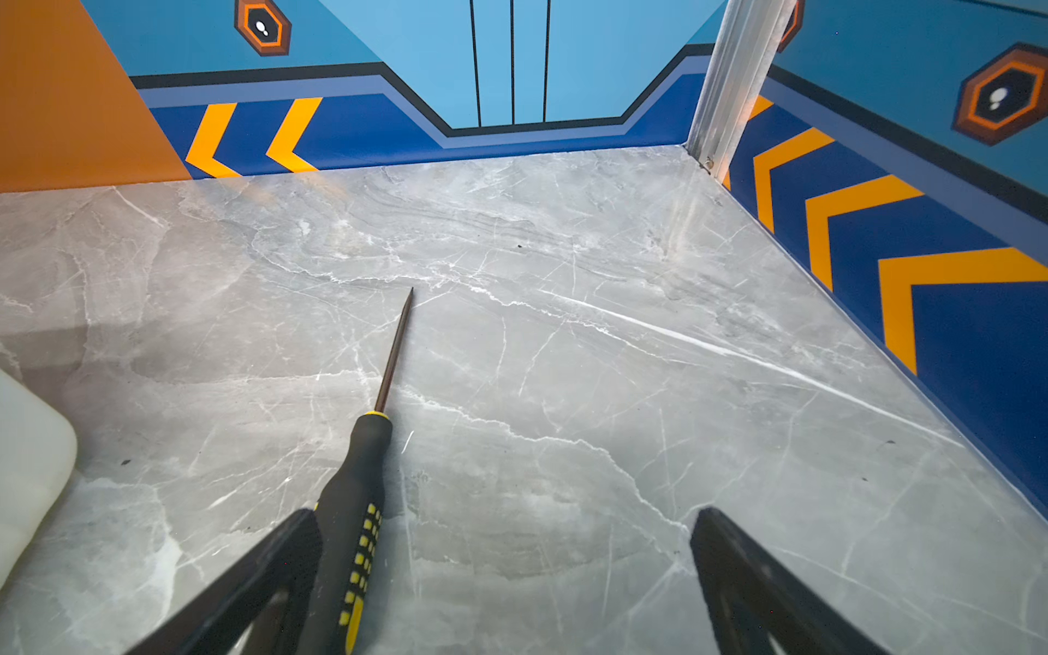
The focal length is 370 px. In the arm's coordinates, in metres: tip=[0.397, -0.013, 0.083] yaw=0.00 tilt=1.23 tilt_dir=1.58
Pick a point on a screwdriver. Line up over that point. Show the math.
Screwdriver: at (351, 501)
Going straight down, the gripper lands at: (515, 587)
Error right in the picture ~ -0.064 m
Error up in the picture ~ 0.023 m
Picture right, in the arm's axes = (cos(yaw), sin(yaw)) = (cos(0.00), sin(0.00)) = (1.000, 0.000)
Picture up, in the arm's axes = (-sin(yaw), cos(yaw)) = (0.000, 1.000)
Move = error right * picture right + error up * picture up = -0.064 * (1.000, 0.000) + 0.023 * (0.000, 1.000) = (-0.064, 0.023) m
Goal = tip + move = (0.397, -0.013) + (-0.064, 0.023) = (0.333, 0.010) m
Distance to move = sqrt((-0.064)**2 + 0.023**2) = 0.068 m
Already lined up (within 0.02 m)? 0.068 >= 0.02, so no
